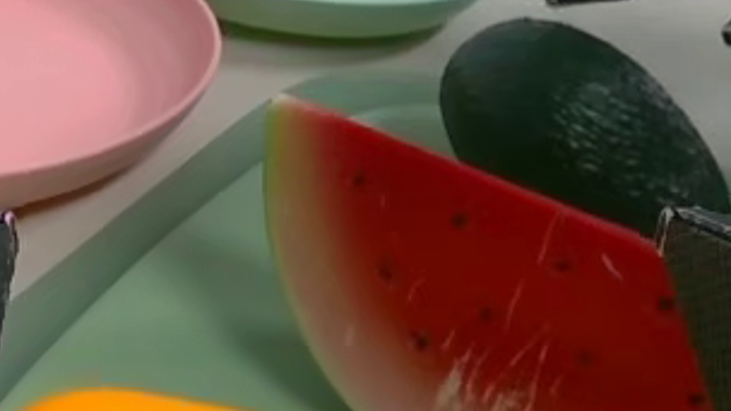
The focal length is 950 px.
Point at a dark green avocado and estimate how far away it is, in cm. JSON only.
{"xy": [551, 109], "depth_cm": 23.5}
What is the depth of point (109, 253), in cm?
24.5
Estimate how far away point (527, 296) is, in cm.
17.8
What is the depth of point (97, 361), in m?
0.210
